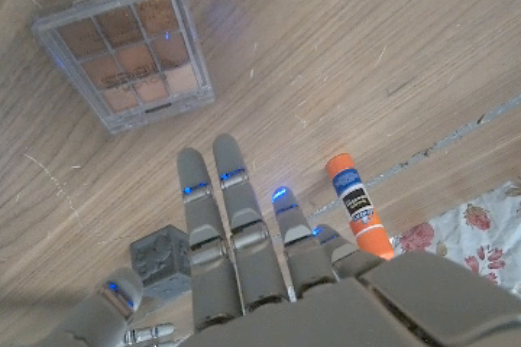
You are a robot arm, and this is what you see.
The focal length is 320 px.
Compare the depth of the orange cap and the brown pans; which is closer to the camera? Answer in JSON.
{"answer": "brown pans"}
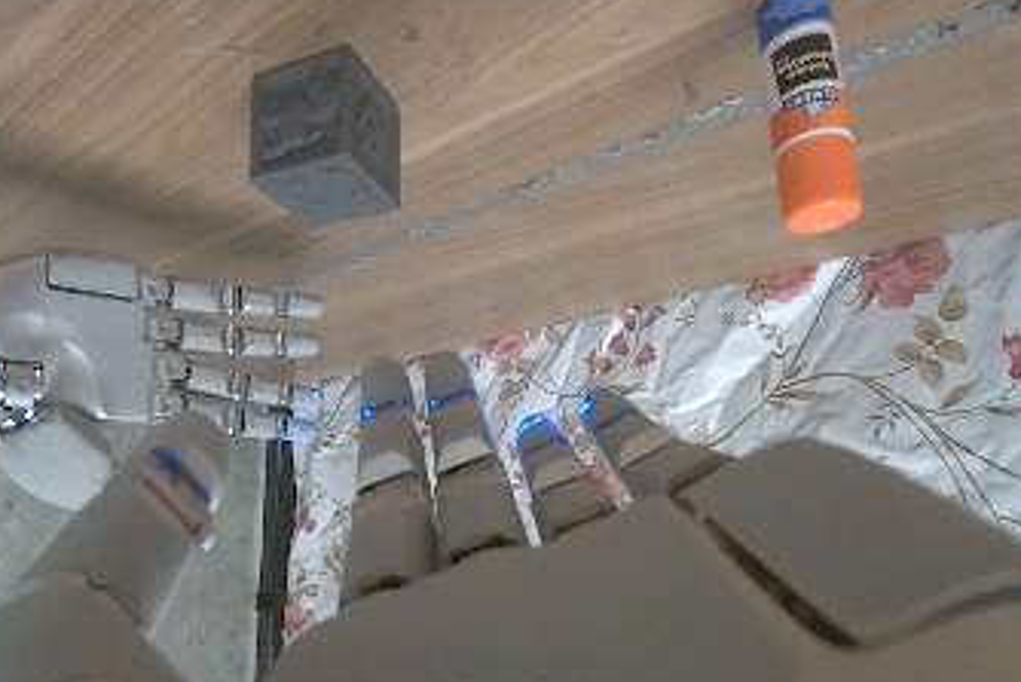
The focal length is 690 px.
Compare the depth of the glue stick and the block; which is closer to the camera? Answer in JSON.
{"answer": "glue stick"}
